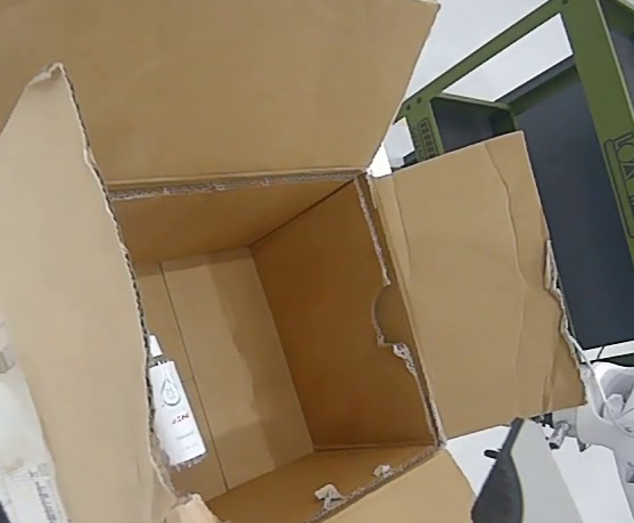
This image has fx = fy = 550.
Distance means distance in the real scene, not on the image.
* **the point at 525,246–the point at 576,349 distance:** 4 inches
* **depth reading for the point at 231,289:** 21 inches
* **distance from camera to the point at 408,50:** 17 inches
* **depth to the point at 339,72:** 15 inches
